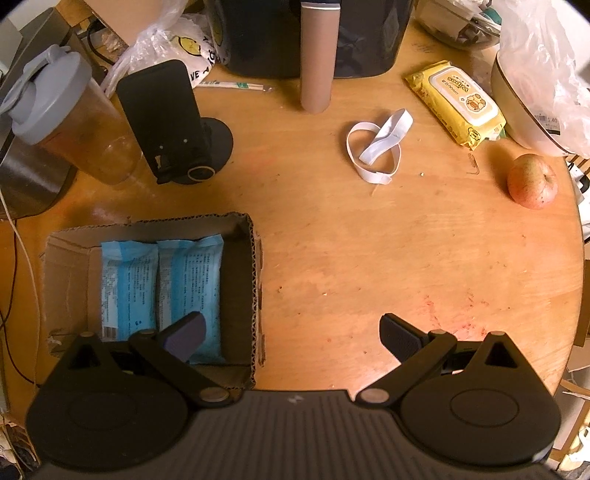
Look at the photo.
How far off is the surface at column 240, row 407 from the surface at column 211, row 49 in cm? Reply in plain English.
It comes to 42.5 centimeters.
What's the distance to the surface at column 332, row 345 from the camera position in cm? Reply in plain English.
It's roughly 26.3 centimeters from the lens.
Tell me the distance between the surface at column 350, row 106 and the surface at column 438, row 194. In cm, please. Reply in plain English.
~15.6 centimeters
Would you say the surface at column 240, row 407 is behind the surface at column 224, row 176, depth-wise, from the camera's view? Reply YES or NO.
NO
What is the distance between the camera and the surface at column 211, row 49 in cm? Reply in plain English.
Roughly 30.6 centimeters.
If I'm looking through this camera, how far away is the surface at column 416, row 279 in cm? Reply in plain English.
27.4 centimeters.
Range to the surface at column 438, row 194 in cm? Reply in plain English.
Looks like 29.1 centimeters.
What distance is the surface at column 350, row 106 from the camera at in cm? Reply in plain English.
31.1 centimeters.
